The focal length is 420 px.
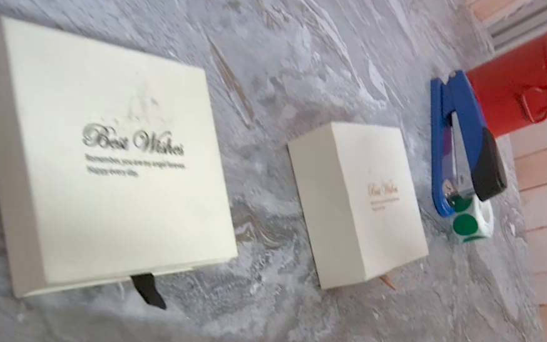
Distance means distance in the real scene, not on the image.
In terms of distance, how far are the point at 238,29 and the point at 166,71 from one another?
0.356ft

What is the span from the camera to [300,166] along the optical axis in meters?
0.271

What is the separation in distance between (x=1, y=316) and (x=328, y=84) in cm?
25.9

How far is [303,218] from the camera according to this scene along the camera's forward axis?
0.882ft

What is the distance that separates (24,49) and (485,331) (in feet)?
1.535

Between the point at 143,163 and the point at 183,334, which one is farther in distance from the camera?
the point at 183,334

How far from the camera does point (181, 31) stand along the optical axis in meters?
0.242

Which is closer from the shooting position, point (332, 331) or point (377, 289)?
point (332, 331)

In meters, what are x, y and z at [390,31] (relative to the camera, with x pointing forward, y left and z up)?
(0.444, -0.115, 0.121)

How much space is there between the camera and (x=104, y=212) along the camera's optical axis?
0.141 metres

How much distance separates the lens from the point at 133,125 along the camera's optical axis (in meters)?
0.160

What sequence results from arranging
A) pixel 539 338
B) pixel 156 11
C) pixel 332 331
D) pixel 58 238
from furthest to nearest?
pixel 539 338, pixel 332 331, pixel 156 11, pixel 58 238

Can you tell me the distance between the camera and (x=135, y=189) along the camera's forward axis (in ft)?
0.499

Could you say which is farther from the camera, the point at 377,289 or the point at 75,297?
the point at 377,289

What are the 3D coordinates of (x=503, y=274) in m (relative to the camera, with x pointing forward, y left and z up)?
(0.517, -0.290, -0.124)

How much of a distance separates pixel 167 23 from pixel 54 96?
0.350 ft

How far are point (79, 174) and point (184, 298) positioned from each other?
3.07 inches

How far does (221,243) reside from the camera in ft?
0.563

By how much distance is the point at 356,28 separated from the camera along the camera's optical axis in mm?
392

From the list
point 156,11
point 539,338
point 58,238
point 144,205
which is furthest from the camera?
point 539,338

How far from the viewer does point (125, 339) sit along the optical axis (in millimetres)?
166

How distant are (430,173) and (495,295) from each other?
0.584 feet

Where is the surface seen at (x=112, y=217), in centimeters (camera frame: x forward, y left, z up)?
(14.3, 5.5, -1.6)
